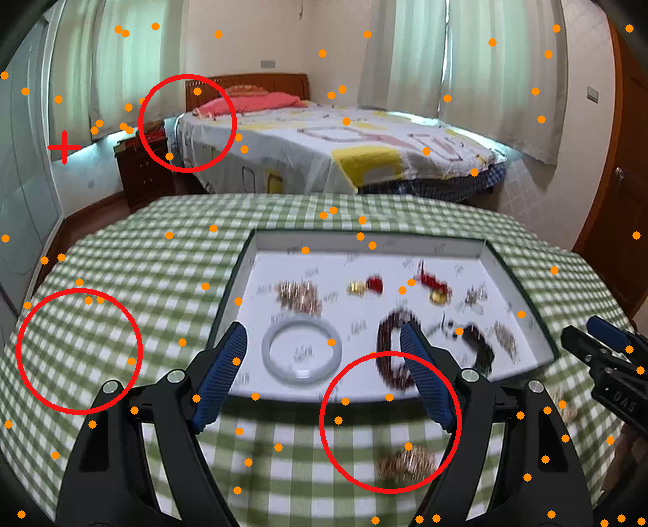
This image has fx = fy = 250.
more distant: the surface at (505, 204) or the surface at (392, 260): The surface at (505, 204)
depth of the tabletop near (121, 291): 0.246 m
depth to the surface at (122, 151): 1.286 m
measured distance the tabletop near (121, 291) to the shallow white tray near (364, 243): 0.332 m
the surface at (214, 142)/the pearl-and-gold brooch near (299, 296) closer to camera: The pearl-and-gold brooch near (299, 296)
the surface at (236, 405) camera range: 0.164 m
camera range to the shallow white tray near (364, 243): 0.318 m
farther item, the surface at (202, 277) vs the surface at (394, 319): The surface at (202, 277)
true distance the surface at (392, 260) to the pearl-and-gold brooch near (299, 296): 0.138 m
